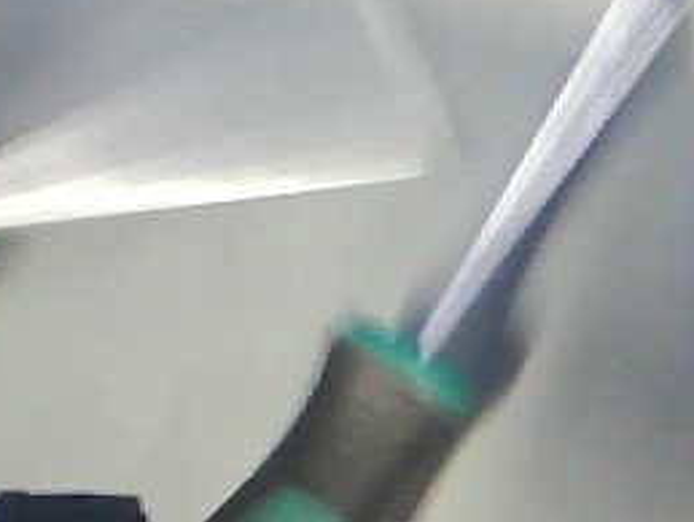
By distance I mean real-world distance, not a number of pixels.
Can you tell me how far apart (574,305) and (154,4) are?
119 mm

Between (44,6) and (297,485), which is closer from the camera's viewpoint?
(297,485)

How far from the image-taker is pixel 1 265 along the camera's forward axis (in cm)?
27.6

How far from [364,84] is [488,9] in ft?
0.094

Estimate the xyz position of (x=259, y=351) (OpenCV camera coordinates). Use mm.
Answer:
(-16, 17, 249)

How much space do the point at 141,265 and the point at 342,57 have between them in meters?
0.058

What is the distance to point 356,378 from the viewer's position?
9.20 inches

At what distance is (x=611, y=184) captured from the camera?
0.778 ft

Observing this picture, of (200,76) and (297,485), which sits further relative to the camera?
(200,76)

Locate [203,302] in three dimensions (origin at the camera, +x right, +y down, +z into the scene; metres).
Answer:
(-0.027, 0.008, 0.257)

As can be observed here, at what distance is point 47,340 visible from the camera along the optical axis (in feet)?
0.869

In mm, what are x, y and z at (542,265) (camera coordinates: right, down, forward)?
(35, 1, 235)

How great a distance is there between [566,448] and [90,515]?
0.130m

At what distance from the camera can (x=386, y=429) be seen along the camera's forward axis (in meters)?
0.232

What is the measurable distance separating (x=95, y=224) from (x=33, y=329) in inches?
0.95

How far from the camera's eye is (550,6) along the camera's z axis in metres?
0.252

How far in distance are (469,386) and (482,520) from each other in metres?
0.023

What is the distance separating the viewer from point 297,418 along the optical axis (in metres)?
0.237

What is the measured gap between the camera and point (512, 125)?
250mm

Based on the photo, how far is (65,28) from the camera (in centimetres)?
29.6
